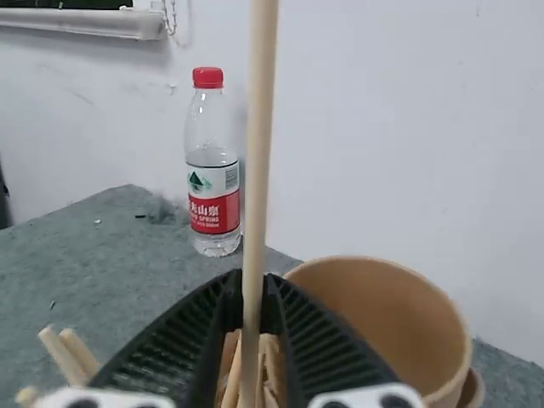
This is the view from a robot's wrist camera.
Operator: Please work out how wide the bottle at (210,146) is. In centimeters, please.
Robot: It's about 6.0 cm across.
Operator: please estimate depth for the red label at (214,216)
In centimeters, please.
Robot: Roughly 46.0 cm from the viewpoint.
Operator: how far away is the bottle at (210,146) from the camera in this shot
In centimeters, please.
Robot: Maybe 43.5 cm.
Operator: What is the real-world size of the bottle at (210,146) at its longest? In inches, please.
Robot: 8.8 in or so.
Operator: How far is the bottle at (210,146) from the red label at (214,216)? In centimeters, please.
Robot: Around 8.3 cm.
